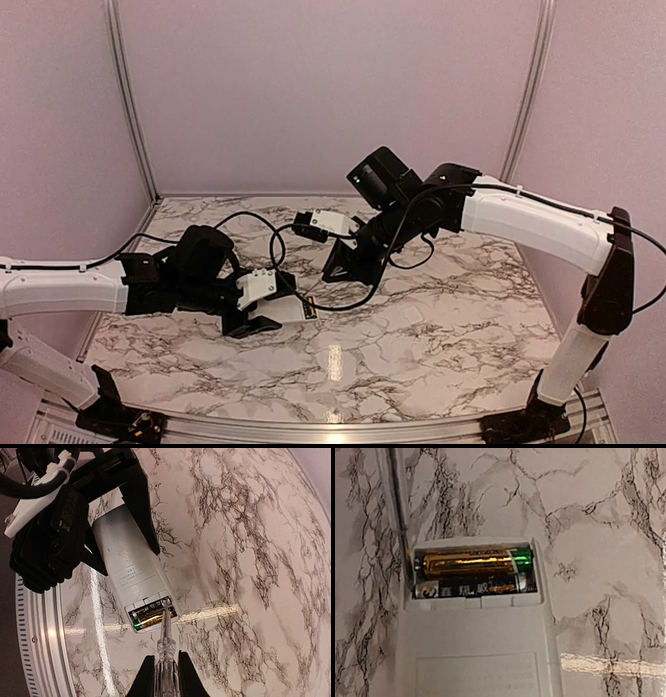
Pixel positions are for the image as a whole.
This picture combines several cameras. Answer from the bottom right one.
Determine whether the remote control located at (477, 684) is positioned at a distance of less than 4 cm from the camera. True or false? false
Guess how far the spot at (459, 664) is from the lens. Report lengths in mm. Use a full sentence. The z-distance from the camera to the spot at (459, 664) is 92 mm.
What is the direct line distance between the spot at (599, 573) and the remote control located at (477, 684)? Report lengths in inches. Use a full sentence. distance from the spot at (599, 573) to the remote control located at (477, 684) is roughly 6.7 in
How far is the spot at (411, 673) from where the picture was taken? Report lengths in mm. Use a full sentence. In this image, the depth of the spot at (411, 673) is roughly 90 mm.
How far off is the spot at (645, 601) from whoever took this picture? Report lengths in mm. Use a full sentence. The distance between the lens and the spot at (645, 601) is 217 mm.
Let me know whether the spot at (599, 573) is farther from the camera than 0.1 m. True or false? true
